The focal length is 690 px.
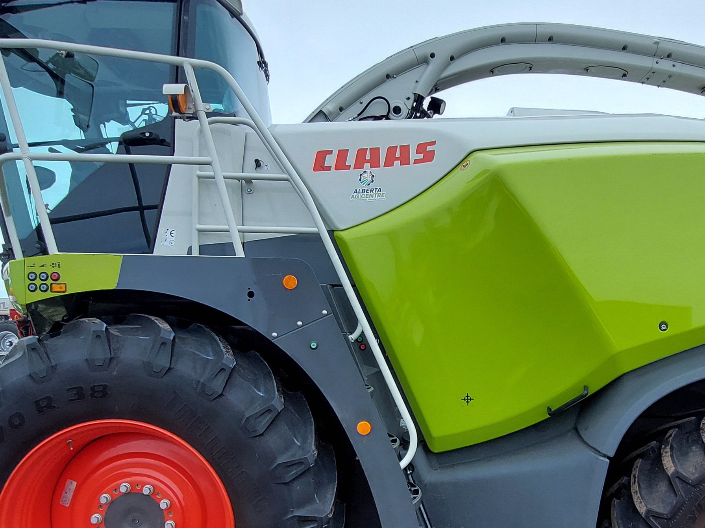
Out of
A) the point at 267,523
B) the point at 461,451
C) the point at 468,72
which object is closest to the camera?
the point at 267,523

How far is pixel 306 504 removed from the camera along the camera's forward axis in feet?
6.80

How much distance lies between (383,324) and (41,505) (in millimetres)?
1253

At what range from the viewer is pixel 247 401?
212 centimetres

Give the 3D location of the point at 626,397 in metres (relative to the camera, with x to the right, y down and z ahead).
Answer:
(0.96, 0.47, 2.26)

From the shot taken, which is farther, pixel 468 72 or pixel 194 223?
pixel 468 72

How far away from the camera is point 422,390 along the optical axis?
235 cm

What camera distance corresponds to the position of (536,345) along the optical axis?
7.51 feet

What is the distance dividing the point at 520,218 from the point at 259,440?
1.10m

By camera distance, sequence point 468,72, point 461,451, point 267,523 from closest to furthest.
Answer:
1. point 267,523
2. point 461,451
3. point 468,72

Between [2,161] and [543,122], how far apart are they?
6.12ft

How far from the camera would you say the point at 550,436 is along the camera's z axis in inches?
94.0

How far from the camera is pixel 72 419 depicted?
2184 mm

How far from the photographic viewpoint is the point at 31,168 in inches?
92.9

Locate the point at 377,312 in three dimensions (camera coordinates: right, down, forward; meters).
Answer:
(0.10, 0.18, 2.39)

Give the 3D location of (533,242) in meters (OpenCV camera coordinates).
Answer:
(0.61, -0.07, 2.26)

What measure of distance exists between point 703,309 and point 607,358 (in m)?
0.37

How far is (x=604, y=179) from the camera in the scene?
2296 mm

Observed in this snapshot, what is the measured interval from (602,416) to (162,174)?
182 centimetres

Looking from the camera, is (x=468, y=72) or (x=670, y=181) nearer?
(x=670, y=181)

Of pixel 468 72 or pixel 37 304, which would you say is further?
pixel 468 72

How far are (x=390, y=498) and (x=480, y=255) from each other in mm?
860

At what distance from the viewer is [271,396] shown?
216 cm
